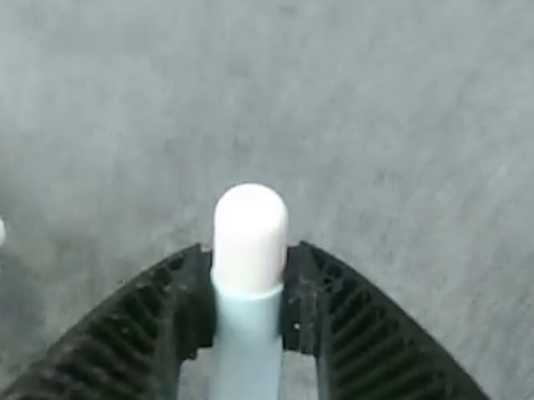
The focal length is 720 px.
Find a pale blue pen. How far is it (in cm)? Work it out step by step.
Position in the image: (244, 359)
Edges: (211, 373), (279, 374)
Span in the image = √((279 − 211)² + (374 − 373)²) = 68 px
Real span ≈ 1.3 cm
Depth = focal length × real span / span in the image = 720 × 1.3 / 68 = 13.8 cm
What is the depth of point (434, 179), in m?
0.326
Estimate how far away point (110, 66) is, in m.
0.310
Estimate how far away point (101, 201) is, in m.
0.298
